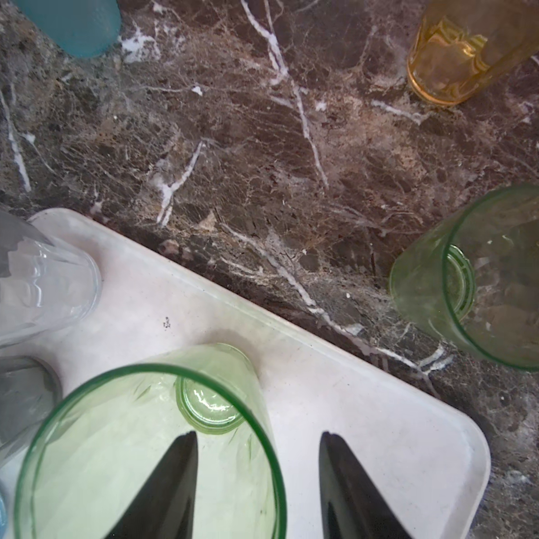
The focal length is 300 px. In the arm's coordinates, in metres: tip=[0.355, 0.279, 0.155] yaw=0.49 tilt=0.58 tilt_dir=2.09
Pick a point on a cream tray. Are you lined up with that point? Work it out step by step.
Cream tray: at (365, 386)
Spot straight below the gripper: (256, 450)
Offset right in the picture ≈ 0.079 m
Offset up in the picture ≈ -0.009 m (measured in the arm's xy plane; from this camera angle, the point appears above the landing spot)
Picture right, in the arm's axes = (cos(yaw), sin(yaw)) = (cos(0.49), sin(0.49)) = (0.882, 0.471)
Picture up, in the arm's axes = (-sin(yaw), cos(yaw)) = (-0.471, 0.882)
Move = offset right × picture right + offset up × picture up = 0.079 × (0.882, 0.471) + (-0.009) × (-0.471, 0.882) = (0.074, 0.029) m
New position = tip + move = (0.355, 0.279) + (0.074, 0.029) = (0.429, 0.308) m
Distance to move = √(0.074² + 0.029²) = 0.079 m
Lined up (within 0.02 m)? 0.079 ≥ 0.02, so no
